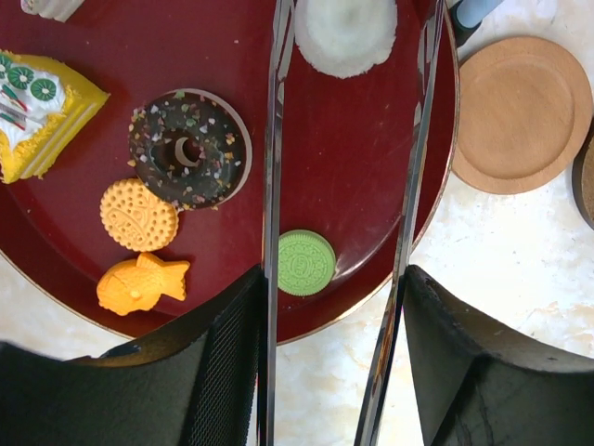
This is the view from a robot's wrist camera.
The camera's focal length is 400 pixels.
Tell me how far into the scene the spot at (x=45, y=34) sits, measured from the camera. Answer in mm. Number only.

251

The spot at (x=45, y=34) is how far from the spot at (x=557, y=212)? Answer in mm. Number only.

332

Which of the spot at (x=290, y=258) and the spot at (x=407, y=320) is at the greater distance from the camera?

spot at (x=290, y=258)

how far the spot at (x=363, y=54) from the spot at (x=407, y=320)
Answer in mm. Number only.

147

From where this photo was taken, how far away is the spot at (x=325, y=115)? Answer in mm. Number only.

240

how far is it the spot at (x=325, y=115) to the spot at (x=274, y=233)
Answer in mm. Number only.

79

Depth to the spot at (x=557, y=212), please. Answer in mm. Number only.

241

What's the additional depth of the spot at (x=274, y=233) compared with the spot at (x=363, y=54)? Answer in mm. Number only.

42

